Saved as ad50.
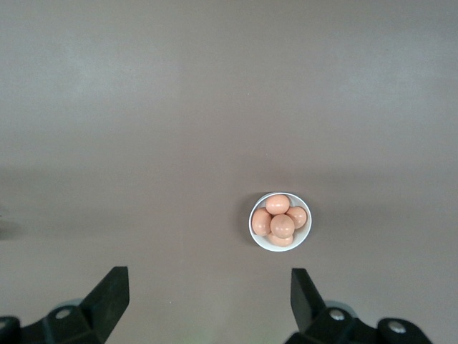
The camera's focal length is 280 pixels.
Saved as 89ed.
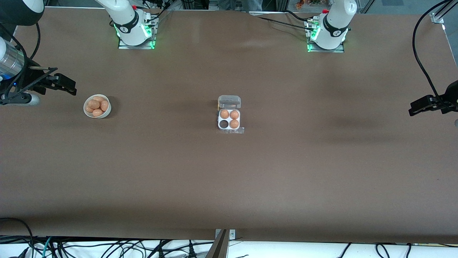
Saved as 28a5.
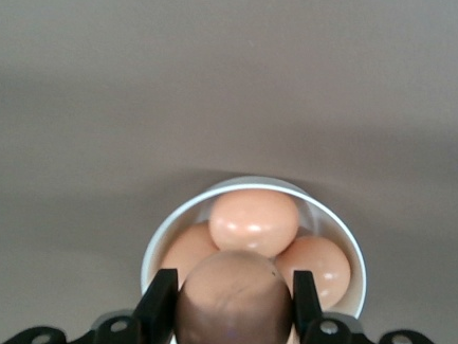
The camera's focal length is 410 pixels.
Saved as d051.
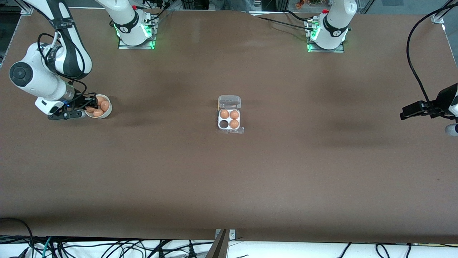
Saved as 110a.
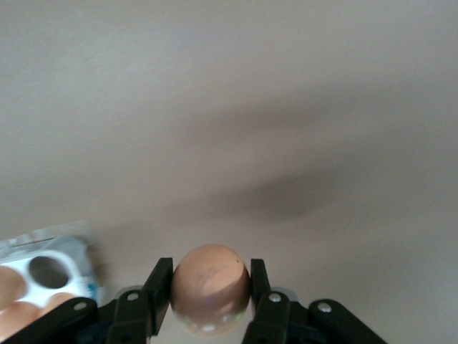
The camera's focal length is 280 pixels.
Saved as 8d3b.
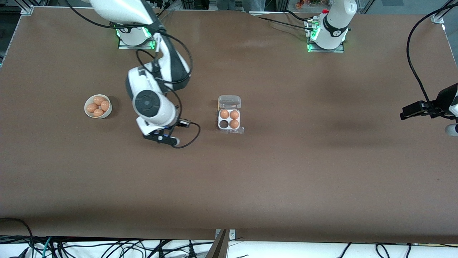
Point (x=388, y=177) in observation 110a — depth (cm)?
Around 29.1cm.
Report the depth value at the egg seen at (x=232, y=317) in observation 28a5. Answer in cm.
Around 13.3cm.
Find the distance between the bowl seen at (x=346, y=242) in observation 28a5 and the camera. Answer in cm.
Around 22.6cm.
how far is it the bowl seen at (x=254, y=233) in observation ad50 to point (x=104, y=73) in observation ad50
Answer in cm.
Around 40.5cm.
